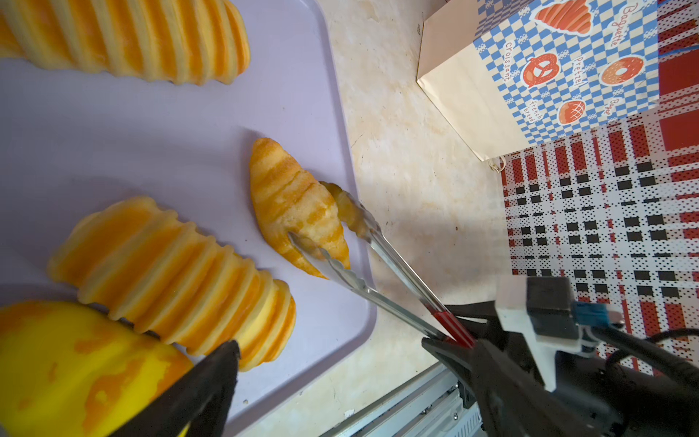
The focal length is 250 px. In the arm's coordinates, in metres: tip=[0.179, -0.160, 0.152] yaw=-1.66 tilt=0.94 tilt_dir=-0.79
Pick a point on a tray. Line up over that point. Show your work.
Tray: at (105, 138)
Spot straight below the gripper: (252, 318)
Gap right in the picture ≈ -0.089 m
Gap up in the picture ≈ 0.109 m
Picture right, in the arm's axes = (cos(yaw), sin(yaw)) = (cos(-1.66), sin(-1.66)) = (-0.089, -0.996)
Picture up, in the arm's axes = (-sin(yaw), cos(yaw)) = (0.996, -0.089)
Move = gap right * picture right + gap up * picture up = -0.089 * (-0.089, -0.996) + 0.109 * (0.996, -0.089) = (0.116, 0.079) m
Goal = tip + move = (0.179, -0.160) + (0.116, 0.079) = (0.295, -0.081) m
Distance to move = sqrt(0.116^2 + 0.079^2) = 0.140 m
Lined up to begin with (within 0.02 m)? 0.140 >= 0.02, so no
